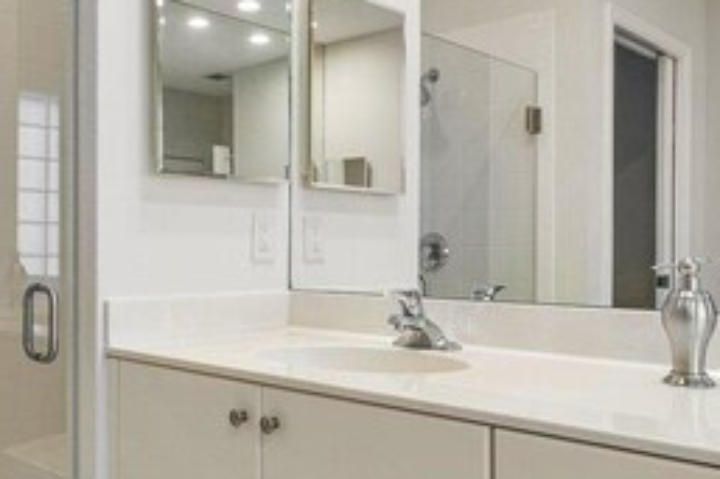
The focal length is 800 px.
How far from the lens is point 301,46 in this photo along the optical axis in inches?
79.4

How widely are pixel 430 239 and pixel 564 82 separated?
0.47 m

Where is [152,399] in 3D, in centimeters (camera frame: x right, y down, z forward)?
(-40, 31, 151)

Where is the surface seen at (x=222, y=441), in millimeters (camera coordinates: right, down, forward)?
(-241, 352, 1366)

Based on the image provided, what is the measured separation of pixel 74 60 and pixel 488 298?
1.02 metres

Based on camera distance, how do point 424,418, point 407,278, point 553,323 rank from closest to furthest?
point 424,418 → point 553,323 → point 407,278

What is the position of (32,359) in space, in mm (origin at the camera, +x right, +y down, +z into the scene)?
(-726, 268, 1721)

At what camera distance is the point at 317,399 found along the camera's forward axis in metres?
1.21

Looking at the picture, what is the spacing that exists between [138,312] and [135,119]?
0.41 meters

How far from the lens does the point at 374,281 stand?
1936 millimetres

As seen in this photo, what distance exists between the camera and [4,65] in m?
1.78

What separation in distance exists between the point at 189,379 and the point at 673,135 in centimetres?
97

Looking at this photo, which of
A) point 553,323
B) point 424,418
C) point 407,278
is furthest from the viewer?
point 407,278

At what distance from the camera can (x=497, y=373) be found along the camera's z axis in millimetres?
1405

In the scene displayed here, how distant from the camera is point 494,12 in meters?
1.71

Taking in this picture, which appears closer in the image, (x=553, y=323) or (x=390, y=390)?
(x=390, y=390)

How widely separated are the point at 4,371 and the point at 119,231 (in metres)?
0.45

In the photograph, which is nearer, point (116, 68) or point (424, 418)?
point (424, 418)

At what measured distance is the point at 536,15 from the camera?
1635 millimetres

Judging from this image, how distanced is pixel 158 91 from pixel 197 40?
0.53 ft

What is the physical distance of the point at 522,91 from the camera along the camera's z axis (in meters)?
1.65

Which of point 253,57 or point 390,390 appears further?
point 253,57

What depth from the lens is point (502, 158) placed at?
170 cm
